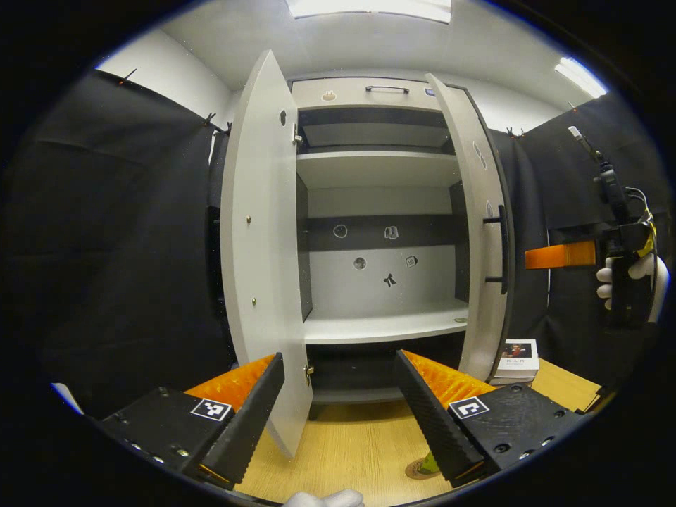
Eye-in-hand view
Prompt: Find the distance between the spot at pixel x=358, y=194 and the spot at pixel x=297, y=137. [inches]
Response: 11.8 inches

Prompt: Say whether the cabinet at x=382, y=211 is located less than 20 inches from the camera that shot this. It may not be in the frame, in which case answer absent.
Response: no

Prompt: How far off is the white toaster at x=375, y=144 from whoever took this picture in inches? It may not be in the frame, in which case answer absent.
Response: absent

